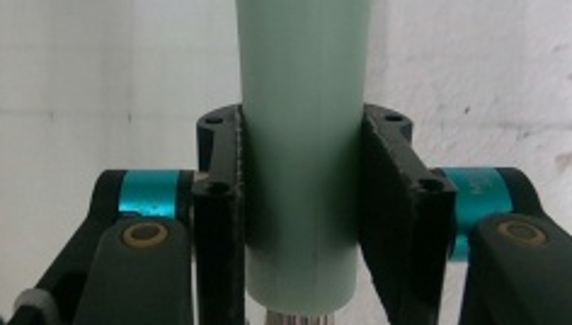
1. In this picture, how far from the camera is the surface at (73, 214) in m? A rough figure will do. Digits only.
0.16
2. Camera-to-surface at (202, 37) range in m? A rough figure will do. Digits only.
0.15
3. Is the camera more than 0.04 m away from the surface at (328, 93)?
yes
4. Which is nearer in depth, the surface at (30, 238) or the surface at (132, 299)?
surface at (132, 299)
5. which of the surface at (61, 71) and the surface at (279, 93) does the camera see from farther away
surface at (61, 71)
